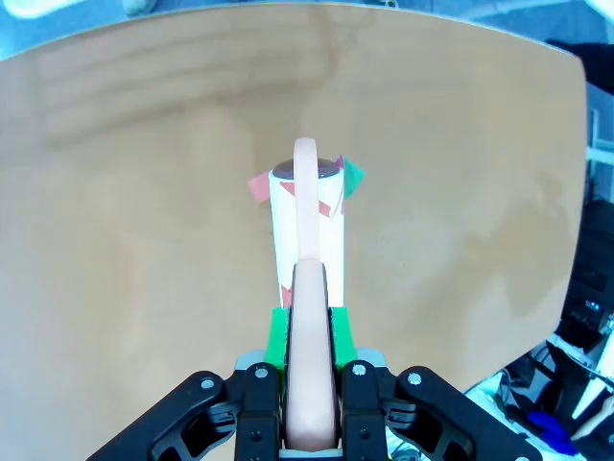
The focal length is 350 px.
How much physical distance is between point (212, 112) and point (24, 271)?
240 mm

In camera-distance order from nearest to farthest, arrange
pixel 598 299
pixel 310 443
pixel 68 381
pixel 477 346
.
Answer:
pixel 310 443 < pixel 68 381 < pixel 477 346 < pixel 598 299

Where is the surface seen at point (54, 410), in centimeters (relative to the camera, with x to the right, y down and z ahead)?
(-30.6, 21.2, 30.3)

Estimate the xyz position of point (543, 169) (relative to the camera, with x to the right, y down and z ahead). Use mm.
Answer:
(377, -105, 459)

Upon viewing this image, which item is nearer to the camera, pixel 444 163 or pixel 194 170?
pixel 194 170

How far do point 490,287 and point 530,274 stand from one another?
0.370 ft

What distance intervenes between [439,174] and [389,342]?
224 millimetres

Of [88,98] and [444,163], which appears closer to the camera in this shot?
[88,98]

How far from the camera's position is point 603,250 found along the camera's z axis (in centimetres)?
116.8

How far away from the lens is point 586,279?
1.25 meters

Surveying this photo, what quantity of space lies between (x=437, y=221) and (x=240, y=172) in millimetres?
243

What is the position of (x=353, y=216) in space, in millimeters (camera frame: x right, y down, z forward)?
(49, -20, 361)

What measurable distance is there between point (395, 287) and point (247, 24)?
0.33m

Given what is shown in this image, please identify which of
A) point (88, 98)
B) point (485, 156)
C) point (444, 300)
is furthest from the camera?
point (444, 300)

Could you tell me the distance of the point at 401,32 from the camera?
0.32 metres

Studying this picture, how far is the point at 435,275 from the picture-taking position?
16.89 inches

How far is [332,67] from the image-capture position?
1.002ft

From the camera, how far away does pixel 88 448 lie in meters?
0.33

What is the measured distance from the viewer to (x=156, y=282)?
311mm

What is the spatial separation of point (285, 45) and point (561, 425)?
2361mm

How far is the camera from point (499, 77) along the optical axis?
37.7 cm

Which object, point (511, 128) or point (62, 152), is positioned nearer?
point (62, 152)

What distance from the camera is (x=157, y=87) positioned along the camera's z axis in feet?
0.85
